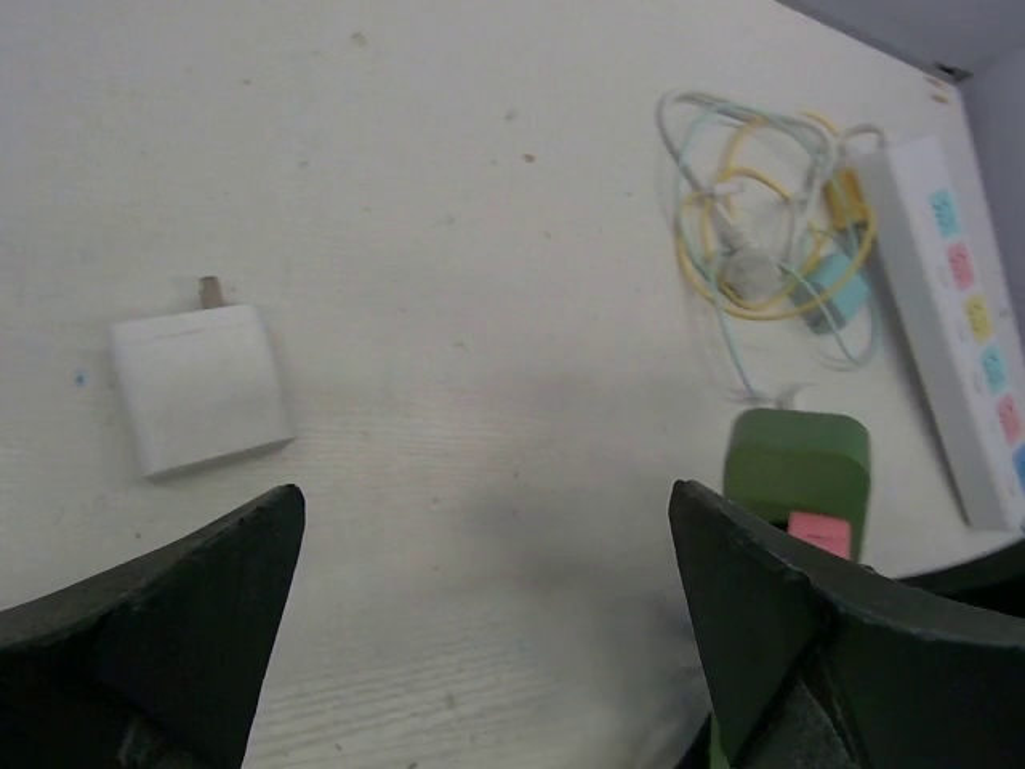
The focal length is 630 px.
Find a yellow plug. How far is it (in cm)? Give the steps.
Location: (844, 199)
Opposite edges: (837, 173), (852, 225)
Size in pixels = √((852 − 837)² + (225 − 173)²) = 54 px
Real size ≈ 4.2 cm
Depth = focal length × real size / size in pixels = 630 × 4.2 / 54 = 49.0 cm
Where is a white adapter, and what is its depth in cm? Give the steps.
Location: (197, 375)
Opposite edges: (183, 314), (219, 459)
Size in pixels = √((219 − 183)² + (459 − 314)²) = 149 px
Real size ≈ 5.5 cm
Depth = focal length × real size / size in pixels = 630 × 5.5 / 149 = 23.3 cm
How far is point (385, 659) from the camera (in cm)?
26.4
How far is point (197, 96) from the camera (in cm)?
27.7
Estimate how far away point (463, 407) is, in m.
0.306
